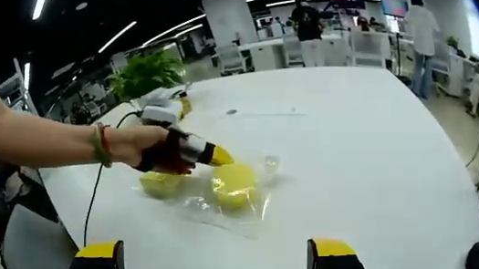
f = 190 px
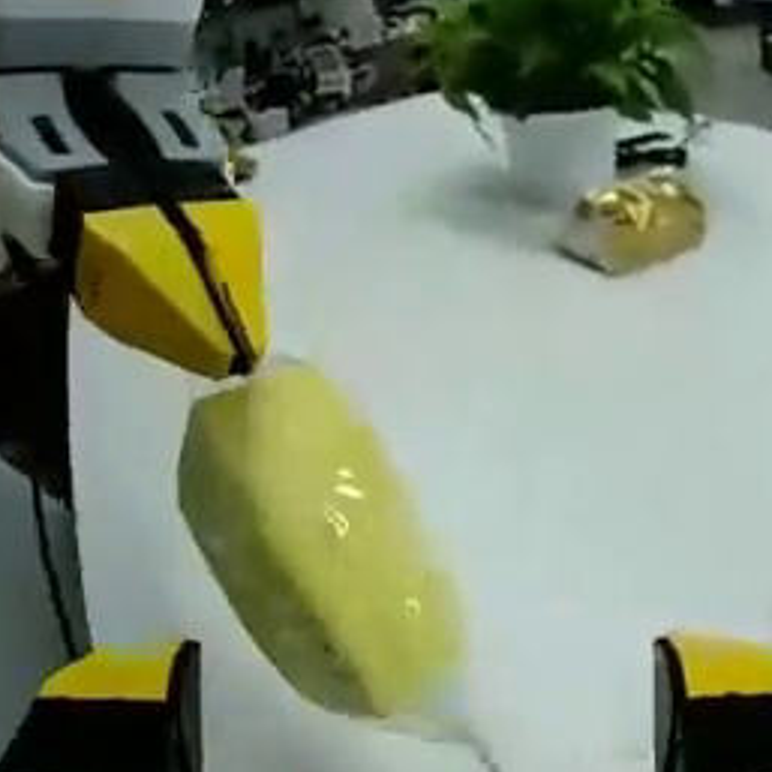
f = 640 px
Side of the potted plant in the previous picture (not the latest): left.
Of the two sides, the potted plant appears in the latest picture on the right.
